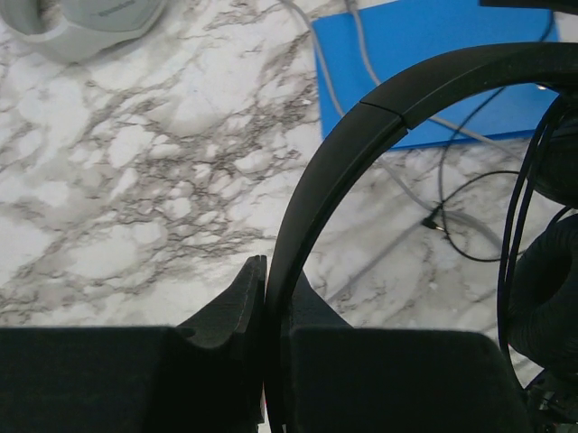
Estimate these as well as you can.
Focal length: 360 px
[request] Would point column 204, row 36 be more than 63 cm from the camera in this shot? (Y/N)
[reply] N.
[request] Can you tell how far point column 426, row 316 is from the camera? Report lengths in centimeters. A rough figure will do.
[reply] About 32 cm.
[request] Say the depth of point column 136, row 41. Report lengths in centimeters. A rough figure will do.
[reply] About 41 cm.
[request] What's the depth to point column 147, row 200? Report lengths in centimeters. A rough figure will do.
[reply] About 38 cm.
[request] Is it more than 20 cm from the camera to point column 315, row 220? (Y/N)
[reply] N.
[request] Depth reading at point column 333, row 46? Report lengths in centimeters. A rough figure will do.
[reply] About 37 cm.
